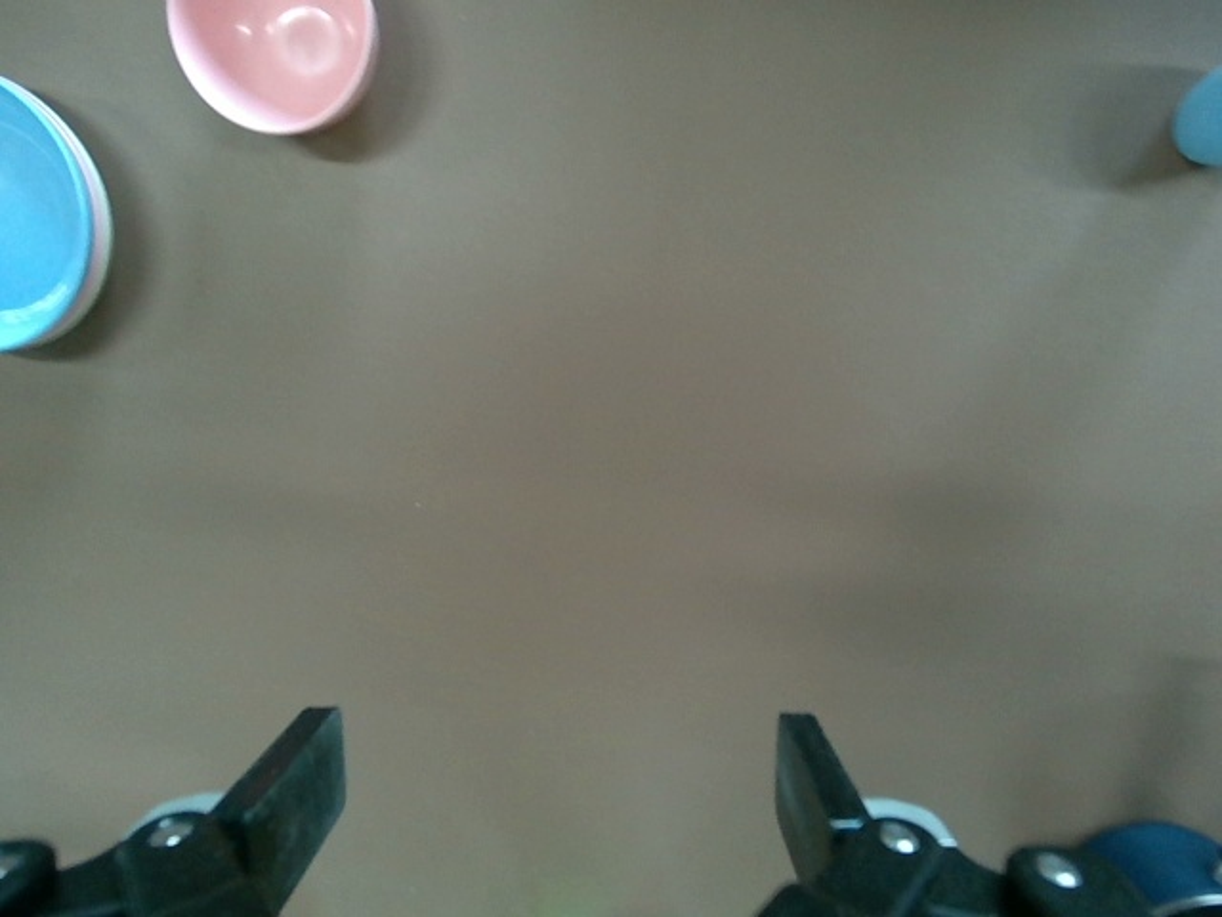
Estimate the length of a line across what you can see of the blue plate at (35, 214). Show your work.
Real size ≈ 16.1 cm
Edge pixels: (56, 113), (56, 339)
Size in pixels = 339 - 113 = 226 px
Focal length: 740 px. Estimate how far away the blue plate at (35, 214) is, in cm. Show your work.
Distance from the camera = focal length × real size / size in pixels = 740 × 16.1 / 226 = 52.7 cm
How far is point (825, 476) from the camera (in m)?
0.565
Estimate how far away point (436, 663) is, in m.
0.626
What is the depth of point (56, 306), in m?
0.540
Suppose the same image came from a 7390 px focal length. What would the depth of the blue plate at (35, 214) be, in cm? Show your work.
Distance from the camera = focal length × real size / size in pixels = 7390 × 16.1 / 226 = 526.5 cm
